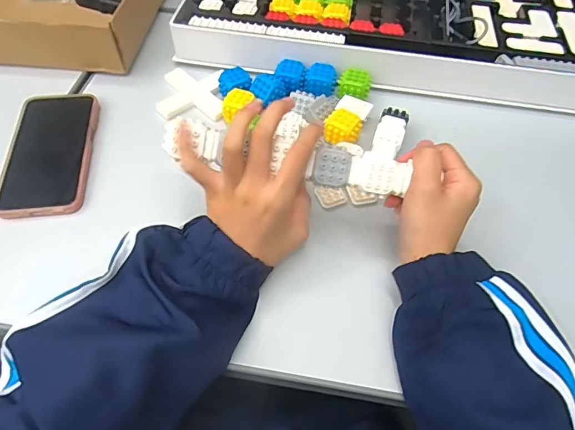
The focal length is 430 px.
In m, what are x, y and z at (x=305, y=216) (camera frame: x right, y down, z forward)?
(0.016, 0.002, 0.380)

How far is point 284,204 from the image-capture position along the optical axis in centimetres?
33.3

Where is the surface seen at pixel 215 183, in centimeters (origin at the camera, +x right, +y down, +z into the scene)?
(-5.8, -2.5, 34.5)

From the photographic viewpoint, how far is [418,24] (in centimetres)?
64.2

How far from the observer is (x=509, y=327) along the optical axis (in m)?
0.316

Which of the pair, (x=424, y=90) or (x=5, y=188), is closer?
(x=5, y=188)

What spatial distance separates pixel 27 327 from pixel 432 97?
19.87 inches

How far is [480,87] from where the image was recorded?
0.530 m

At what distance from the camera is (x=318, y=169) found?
35.4 cm

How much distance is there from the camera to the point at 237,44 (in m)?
0.534

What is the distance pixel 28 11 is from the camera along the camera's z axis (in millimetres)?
626

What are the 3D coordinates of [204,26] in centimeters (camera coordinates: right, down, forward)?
(-10.4, -23.6, 53.2)

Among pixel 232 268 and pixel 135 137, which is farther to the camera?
pixel 135 137

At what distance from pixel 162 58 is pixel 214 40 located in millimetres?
87

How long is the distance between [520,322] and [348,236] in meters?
0.165

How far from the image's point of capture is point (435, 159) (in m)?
0.344

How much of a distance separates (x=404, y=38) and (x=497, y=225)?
0.257 m

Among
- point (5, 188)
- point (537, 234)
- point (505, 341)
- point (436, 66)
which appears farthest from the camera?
point (436, 66)

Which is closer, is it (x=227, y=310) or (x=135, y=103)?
(x=227, y=310)

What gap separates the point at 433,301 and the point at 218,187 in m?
0.189

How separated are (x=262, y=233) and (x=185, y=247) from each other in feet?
0.225

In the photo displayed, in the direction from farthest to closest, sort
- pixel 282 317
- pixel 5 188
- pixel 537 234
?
pixel 537 234 → pixel 5 188 → pixel 282 317

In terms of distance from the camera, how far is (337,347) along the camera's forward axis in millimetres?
366
